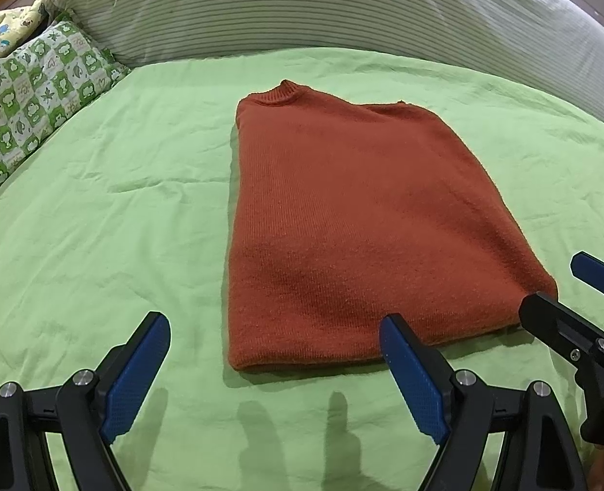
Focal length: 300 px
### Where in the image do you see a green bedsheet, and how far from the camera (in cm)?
(x=86, y=248), 23.0cm

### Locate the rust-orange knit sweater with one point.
(x=357, y=219)

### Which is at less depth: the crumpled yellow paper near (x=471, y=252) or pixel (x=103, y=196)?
I can't answer that: there isn't a crumpled yellow paper in the photo.

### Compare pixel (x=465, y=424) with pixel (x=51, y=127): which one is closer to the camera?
That's pixel (x=465, y=424).

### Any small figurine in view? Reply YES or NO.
NO

